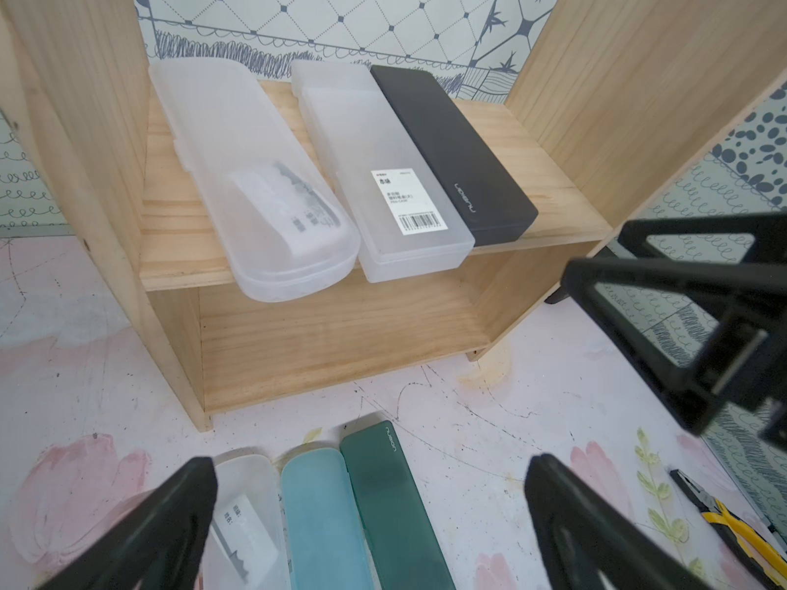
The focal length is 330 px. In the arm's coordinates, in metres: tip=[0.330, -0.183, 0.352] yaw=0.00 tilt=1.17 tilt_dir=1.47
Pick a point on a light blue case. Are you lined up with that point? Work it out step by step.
Light blue case: pixel (323, 523)
Spot straight below the gripper: (304, 550)
Offset right in the picture: about 0.017 m
Offset up in the picture: about 0.022 m
Picture right, in the arm's axes = (cos(yaw), sin(yaw)) = (cos(0.00), sin(0.00)) = (1.000, 0.000)
Picture up, in the arm's axes = (-sin(yaw), cos(yaw)) = (0.000, 1.000)
Move = offset right * picture right + offset up * picture up = 0.017 * (1.000, 0.000) + 0.022 * (0.000, 1.000) = (0.017, 0.022) m
Target = tip + move = (0.330, -0.183) + (0.017, 0.022) = (0.347, -0.161) m
Length of the move = sqrt(0.017^2 + 0.022^2) = 0.028 m
Lined up (within 0.02 m)? 0.028 >= 0.02, so no
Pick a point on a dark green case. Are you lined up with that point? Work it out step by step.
Dark green case: pixel (398, 529)
Spot straight below the gripper: (304, 550)
Offset right in the picture: about 0.098 m
Offset up in the picture: about 0.017 m
Picture right, in the arm's axes = (cos(yaw), sin(yaw)) = (cos(0.00), sin(0.00)) = (1.000, 0.000)
Picture up, in the arm's axes = (-sin(yaw), cos(yaw)) = (0.000, 1.000)
Move = offset right * picture right + offset up * picture up = 0.098 * (1.000, 0.000) + 0.017 * (0.000, 1.000) = (0.098, 0.017) m
Target = tip + move = (0.330, -0.183) + (0.098, 0.017) = (0.428, -0.166) m
Length of the move = sqrt(0.098^2 + 0.017^2) = 0.099 m
Lined up (within 0.02 m)? 0.099 >= 0.02, so no
